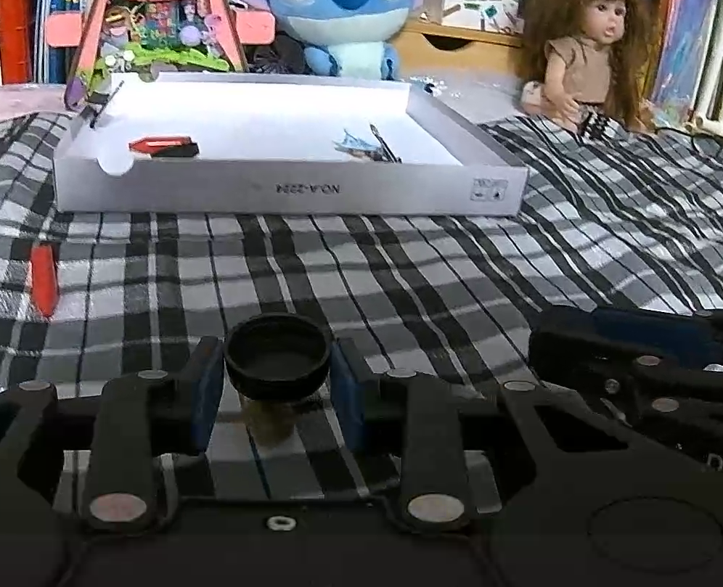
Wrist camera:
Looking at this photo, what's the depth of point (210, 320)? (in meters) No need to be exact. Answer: About 0.23 m
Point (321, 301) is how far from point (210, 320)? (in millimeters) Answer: About 53 mm
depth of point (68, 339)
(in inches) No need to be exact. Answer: About 8 in
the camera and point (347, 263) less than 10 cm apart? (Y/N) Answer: N
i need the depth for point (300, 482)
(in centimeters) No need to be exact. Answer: About 17 cm
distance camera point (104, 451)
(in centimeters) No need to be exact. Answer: About 7 cm
